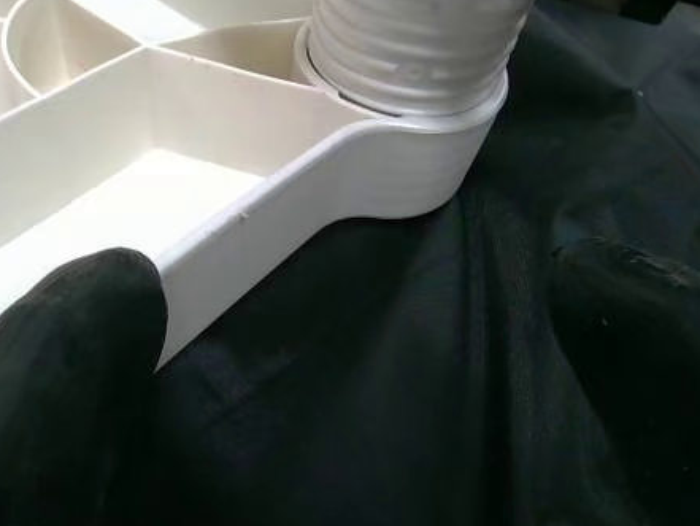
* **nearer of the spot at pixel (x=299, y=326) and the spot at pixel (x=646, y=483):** The spot at pixel (x=646, y=483)
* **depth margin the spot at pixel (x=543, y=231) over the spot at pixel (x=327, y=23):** 0.062 m
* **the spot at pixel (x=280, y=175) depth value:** 0.146 m
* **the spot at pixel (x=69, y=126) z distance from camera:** 0.159 m
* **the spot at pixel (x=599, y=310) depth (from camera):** 0.087 m
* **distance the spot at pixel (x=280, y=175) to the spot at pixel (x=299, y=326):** 0.052 m
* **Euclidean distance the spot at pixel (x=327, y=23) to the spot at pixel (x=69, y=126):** 0.072 m
